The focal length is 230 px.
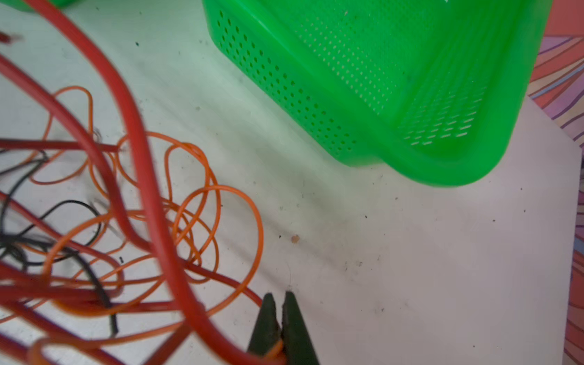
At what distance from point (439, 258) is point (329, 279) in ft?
0.408

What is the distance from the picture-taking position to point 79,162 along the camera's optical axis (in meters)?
0.153

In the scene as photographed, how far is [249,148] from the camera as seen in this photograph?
0.654 feet

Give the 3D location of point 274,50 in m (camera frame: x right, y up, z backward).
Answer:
(-0.009, 0.065, -0.119)

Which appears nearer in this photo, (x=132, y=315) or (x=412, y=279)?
(x=132, y=315)

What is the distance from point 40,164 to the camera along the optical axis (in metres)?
0.145

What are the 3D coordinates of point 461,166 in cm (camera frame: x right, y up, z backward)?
(9.8, 0.9, -14.3)

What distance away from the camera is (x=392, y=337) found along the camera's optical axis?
8.35 inches

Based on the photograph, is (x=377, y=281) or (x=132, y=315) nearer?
(x=132, y=315)

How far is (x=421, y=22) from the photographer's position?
1.014 feet

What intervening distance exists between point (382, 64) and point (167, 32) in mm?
227

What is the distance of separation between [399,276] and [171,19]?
0.990 ft

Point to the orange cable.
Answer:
(262,231)

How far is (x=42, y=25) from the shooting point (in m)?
0.160

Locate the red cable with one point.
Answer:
[146, 188]

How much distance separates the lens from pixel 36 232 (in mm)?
138

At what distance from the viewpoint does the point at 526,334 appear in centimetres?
26.7

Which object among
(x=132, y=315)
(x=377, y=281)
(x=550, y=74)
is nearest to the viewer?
(x=132, y=315)

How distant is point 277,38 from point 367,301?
0.665ft
